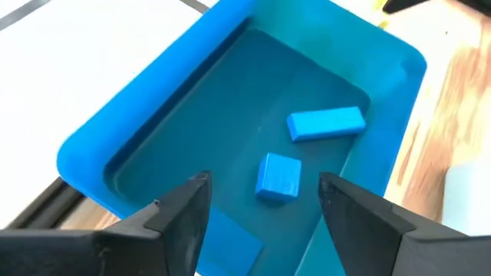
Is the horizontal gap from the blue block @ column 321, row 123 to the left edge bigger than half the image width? yes
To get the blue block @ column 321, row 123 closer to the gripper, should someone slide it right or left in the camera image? left
